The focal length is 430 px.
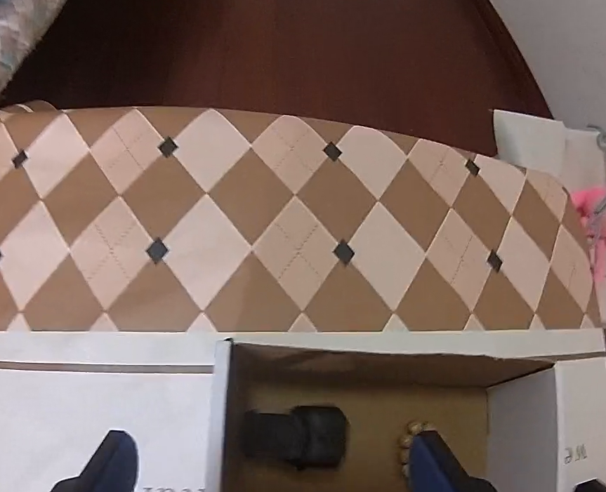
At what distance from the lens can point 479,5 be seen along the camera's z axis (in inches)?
52.40

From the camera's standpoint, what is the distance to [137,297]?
248 mm

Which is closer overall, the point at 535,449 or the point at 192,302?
the point at 535,449

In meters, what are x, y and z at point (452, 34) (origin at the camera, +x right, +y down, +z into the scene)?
(0.497, -0.719, 1.251)

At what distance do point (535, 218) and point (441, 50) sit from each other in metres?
1.060

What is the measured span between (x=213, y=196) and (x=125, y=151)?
0.258 ft

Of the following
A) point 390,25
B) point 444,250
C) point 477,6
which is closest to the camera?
point 444,250

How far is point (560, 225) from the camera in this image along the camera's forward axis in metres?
0.338

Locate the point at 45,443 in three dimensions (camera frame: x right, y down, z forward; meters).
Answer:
(-0.150, 0.110, 0.198)

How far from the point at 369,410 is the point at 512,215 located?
20.5 centimetres

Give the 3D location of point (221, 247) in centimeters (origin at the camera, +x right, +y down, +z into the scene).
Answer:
(-5.2, 0.0, 27.2)

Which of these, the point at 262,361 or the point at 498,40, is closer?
the point at 262,361

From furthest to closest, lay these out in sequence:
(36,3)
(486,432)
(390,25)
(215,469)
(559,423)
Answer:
(390,25) → (36,3) → (486,432) → (559,423) → (215,469)

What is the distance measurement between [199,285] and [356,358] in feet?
0.372

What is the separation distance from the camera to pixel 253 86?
970mm

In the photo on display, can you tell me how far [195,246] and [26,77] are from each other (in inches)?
39.80

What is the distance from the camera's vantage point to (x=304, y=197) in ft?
0.979

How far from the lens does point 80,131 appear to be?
296mm

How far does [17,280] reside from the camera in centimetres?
23.8

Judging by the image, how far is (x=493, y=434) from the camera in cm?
24.0

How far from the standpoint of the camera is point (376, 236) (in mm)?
295

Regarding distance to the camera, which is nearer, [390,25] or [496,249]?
[496,249]

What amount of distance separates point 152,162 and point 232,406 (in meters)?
0.188
